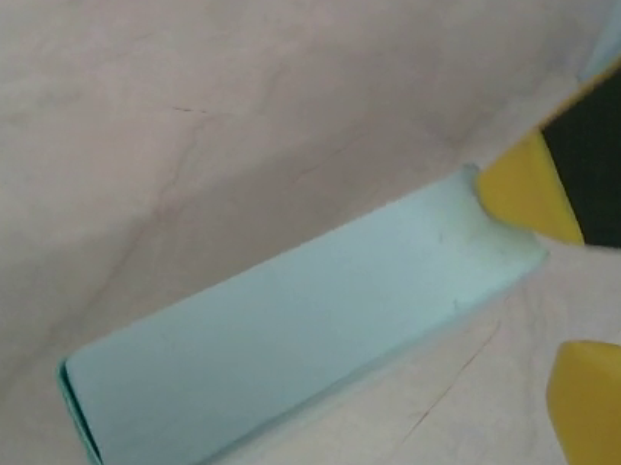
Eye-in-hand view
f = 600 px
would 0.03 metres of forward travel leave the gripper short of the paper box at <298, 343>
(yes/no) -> Yes
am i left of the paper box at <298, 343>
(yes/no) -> Yes
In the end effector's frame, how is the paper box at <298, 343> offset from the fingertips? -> Right by 0.015 metres, down by 0.049 metres and forward by 0.058 metres
